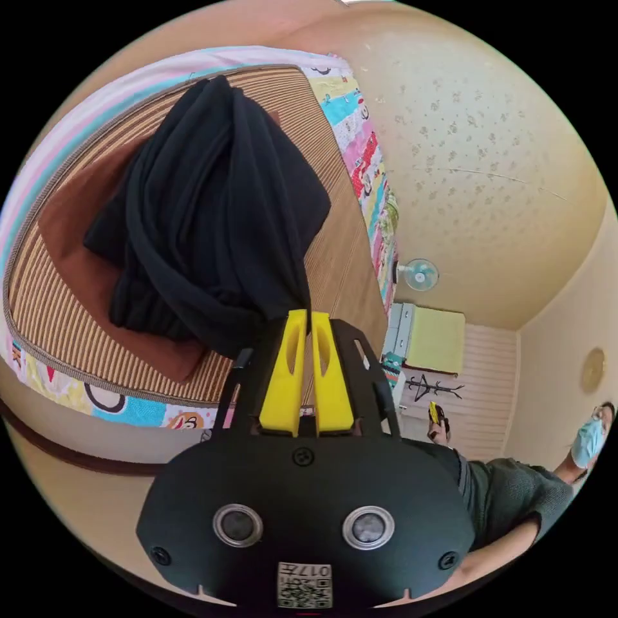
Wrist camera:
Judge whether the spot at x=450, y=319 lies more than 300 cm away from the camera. No
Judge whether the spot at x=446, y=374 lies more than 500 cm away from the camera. No
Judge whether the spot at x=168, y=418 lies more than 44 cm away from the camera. No
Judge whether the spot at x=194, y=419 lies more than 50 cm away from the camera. No
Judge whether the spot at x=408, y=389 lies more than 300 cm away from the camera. No
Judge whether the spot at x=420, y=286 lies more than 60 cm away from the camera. Yes
